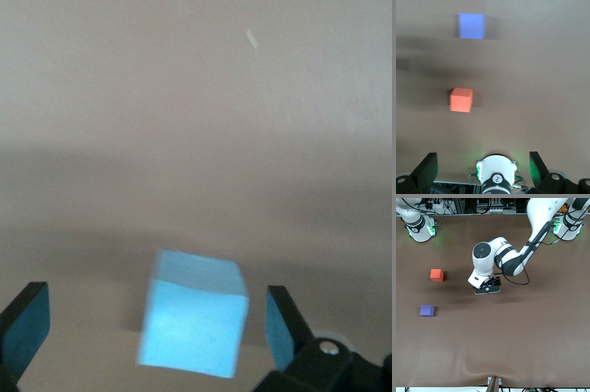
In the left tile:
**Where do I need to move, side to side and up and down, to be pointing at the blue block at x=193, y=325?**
right by 1.7 centimetres, down by 2.5 centimetres

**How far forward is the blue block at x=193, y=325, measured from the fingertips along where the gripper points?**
3.1 centimetres

